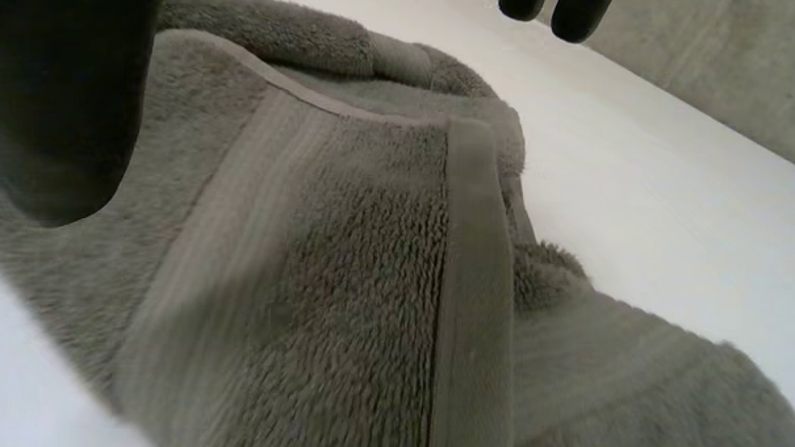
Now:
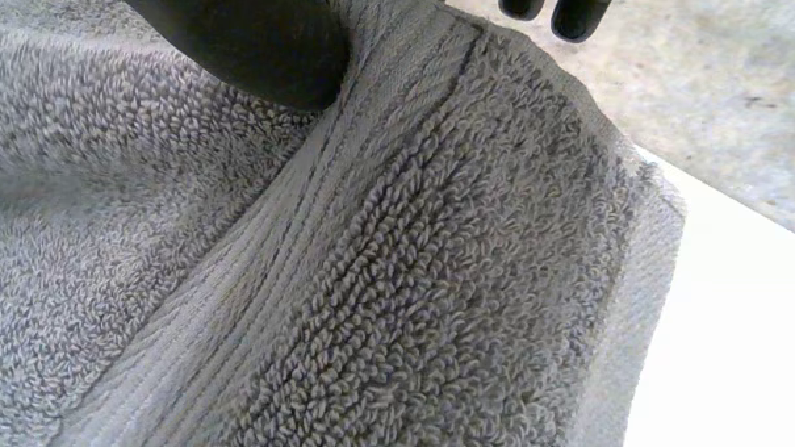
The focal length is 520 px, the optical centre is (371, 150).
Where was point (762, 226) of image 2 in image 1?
out of view
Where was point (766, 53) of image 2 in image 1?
out of view
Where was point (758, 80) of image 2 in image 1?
out of view
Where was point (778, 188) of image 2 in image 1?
out of view
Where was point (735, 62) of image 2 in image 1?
out of view
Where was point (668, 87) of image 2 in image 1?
out of view
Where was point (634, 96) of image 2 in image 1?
out of view
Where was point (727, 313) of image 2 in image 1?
out of view
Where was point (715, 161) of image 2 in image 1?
out of view
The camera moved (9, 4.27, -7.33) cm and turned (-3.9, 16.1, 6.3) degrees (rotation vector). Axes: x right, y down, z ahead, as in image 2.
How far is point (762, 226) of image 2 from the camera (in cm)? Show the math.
Same point in image 1: out of view, so can't triangulate
Depth by eye ≈ 55.7 cm
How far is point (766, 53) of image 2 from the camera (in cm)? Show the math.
Same point in image 1: out of view, so can't triangulate
Depth by eye ≈ 54.7 cm
